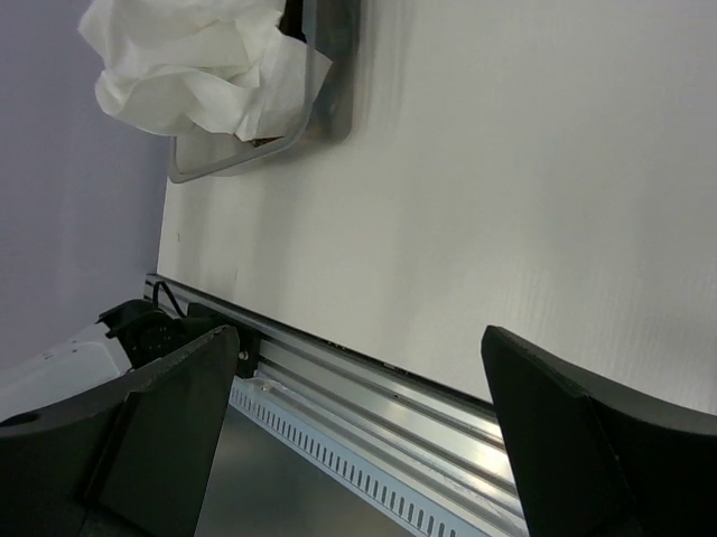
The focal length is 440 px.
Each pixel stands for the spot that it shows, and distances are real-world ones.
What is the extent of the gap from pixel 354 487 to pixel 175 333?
0.29 meters

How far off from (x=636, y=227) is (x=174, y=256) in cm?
71.0

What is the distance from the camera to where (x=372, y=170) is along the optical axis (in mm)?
454

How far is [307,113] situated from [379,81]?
10.1cm

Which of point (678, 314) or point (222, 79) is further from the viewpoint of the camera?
point (222, 79)

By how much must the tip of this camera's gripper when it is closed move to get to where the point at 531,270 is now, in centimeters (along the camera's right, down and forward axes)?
(13.1, -2.2, 18.6)

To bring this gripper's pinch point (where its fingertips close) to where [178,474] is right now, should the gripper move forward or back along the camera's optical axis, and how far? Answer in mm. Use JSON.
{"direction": "back", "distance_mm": 47}

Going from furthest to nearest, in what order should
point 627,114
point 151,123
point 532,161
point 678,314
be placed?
1. point 151,123
2. point 532,161
3. point 627,114
4. point 678,314

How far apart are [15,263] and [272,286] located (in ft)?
1.52

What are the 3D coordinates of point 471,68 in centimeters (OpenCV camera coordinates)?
(9.4, -17.8, 37.9)

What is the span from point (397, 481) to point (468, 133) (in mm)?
324

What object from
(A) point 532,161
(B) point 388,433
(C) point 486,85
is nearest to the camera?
(A) point 532,161

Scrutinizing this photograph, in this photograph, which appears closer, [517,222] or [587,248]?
[587,248]

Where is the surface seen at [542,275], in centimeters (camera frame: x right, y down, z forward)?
(13.5, 0.2, 32.9)

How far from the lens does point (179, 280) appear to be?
0.76 metres

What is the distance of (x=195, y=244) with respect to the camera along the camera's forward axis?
722 mm

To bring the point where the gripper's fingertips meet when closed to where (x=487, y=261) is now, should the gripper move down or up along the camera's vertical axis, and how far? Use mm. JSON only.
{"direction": "up", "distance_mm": 29}

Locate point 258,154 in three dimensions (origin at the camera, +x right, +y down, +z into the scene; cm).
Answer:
(-10.7, -12.1, 44.8)

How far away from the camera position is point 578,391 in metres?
0.09

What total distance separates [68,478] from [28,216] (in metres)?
0.81

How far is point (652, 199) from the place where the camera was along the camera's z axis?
11.11 inches

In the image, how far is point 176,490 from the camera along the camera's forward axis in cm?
10.1

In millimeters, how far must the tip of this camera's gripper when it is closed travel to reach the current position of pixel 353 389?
324

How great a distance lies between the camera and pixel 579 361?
308mm

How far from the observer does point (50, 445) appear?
61mm

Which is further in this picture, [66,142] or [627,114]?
[66,142]

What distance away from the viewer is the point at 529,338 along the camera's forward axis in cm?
33.4
